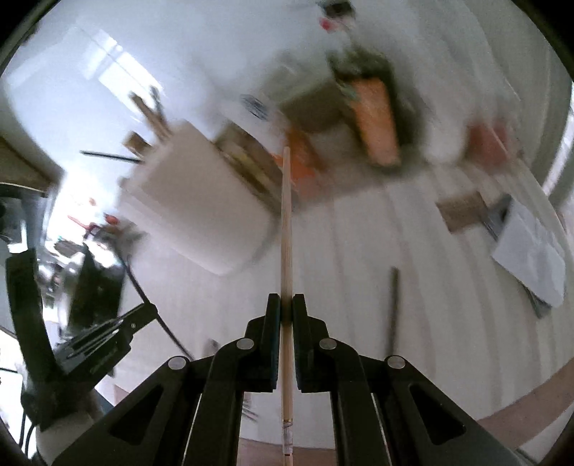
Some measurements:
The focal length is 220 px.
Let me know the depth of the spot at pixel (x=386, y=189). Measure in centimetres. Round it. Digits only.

28

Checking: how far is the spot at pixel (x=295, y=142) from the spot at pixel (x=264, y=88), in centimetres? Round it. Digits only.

11

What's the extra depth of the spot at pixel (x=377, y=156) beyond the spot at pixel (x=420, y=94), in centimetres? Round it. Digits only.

10

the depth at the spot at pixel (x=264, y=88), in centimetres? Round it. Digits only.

28

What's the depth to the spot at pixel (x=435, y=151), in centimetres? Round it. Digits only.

25

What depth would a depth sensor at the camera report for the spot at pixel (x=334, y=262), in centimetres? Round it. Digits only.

28

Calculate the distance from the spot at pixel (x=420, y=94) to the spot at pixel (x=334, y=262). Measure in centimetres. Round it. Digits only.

25

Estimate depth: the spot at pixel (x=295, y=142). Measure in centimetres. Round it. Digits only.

28

